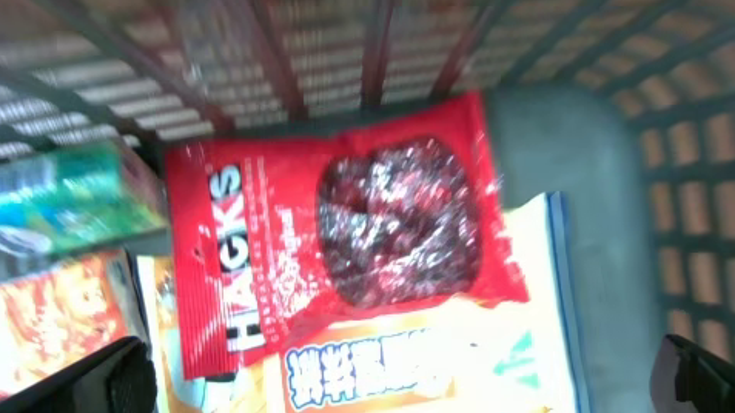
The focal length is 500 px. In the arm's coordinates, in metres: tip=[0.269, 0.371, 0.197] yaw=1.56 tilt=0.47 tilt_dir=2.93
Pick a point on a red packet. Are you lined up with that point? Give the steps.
Red packet: pixel (332, 239)
Where the gripper would land: (369, 255)
Gap right in the picture ≈ -0.019 m
Gap up in the picture ≈ 0.008 m
Picture right, in the arm's axes = (cos(yaw), sin(yaw)) = (cos(1.56), sin(1.56)) = (0.011, 1.000)
Picture up, in the arm's axes = (-sin(yaw), cos(yaw)) = (-1.000, 0.011)
Move = gap right × picture right + gap up × picture up = -0.019 × (0.011, 1.000) + 0.008 × (-1.000, 0.011) = (-0.008, -0.019) m
Target = tip + move = (0.269, 0.371) + (-0.008, -0.019) = (0.261, 0.352) m
Length of the move = √((-0.008)² + (-0.019)²) = 0.021 m
Lined up (within 0.02 m)? 0.021 ≥ 0.02, so no
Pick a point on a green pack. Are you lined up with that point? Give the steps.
Green pack: pixel (48, 202)
Where the gripper would land: (369, 255)
Gap right in the picture ≈ -0.136 m
Gap up in the picture ≈ 0.027 m
Picture right, in the arm's axes = (cos(yaw), sin(yaw)) = (cos(1.56), sin(1.56)) = (0.011, 1.000)
Picture up, in the arm's axes = (-sin(yaw), cos(yaw)) = (-1.000, 0.011)
Move = gap right × picture right + gap up × picture up = -0.136 × (0.011, 1.000) + 0.027 × (-1.000, 0.011) = (-0.028, -0.136) m
Target = tip + move = (0.269, 0.371) + (-0.028, -0.136) = (0.241, 0.235) m
Length of the move = √((-0.028)² + (-0.136)²) = 0.139 m
Lined up (within 0.02 m)? 0.139 ≥ 0.02, so no
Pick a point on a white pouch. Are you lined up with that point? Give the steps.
White pouch: pixel (527, 355)
Where the gripper would land: (369, 255)
Gap right in the picture ≈ 0.087 m
Gap up in the picture ≈ -0.055 m
Picture right, in the arm's axes = (cos(yaw), sin(yaw)) = (cos(1.56), sin(1.56)) = (0.011, 1.000)
Picture up, in the arm's axes = (-sin(yaw), cos(yaw)) = (-1.000, 0.011)
Move = gap right × picture right + gap up × picture up = 0.087 × (0.011, 1.000) + (-0.055) × (-1.000, 0.011) = (0.056, 0.086) m
Target = tip + move = (0.269, 0.371) + (0.056, 0.086) = (0.325, 0.457) m
Length of the move = √(0.056² + 0.086²) = 0.103 m
Lined up (within 0.02 m)? 0.103 ≥ 0.02, so no
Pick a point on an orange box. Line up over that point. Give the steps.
Orange box: pixel (42, 325)
Where the gripper would land: (369, 255)
Gap right in the picture ≈ -0.151 m
Gap up in the picture ≈ -0.032 m
Picture right, in the arm's axes = (cos(yaw), sin(yaw)) = (cos(1.56), sin(1.56)) = (0.011, 1.000)
Picture up, in the arm's axes = (-sin(yaw), cos(yaw)) = (-1.000, 0.011)
Move = gap right × picture right + gap up × picture up = -0.151 × (0.011, 1.000) + (-0.032) × (-1.000, 0.011) = (0.030, -0.151) m
Target = tip + move = (0.269, 0.371) + (0.030, -0.151) = (0.299, 0.220) m
Length of the move = √(0.030² + (-0.151)²) = 0.154 m
Lined up already (within 0.02 m)? 0.154 ≥ 0.02, so no
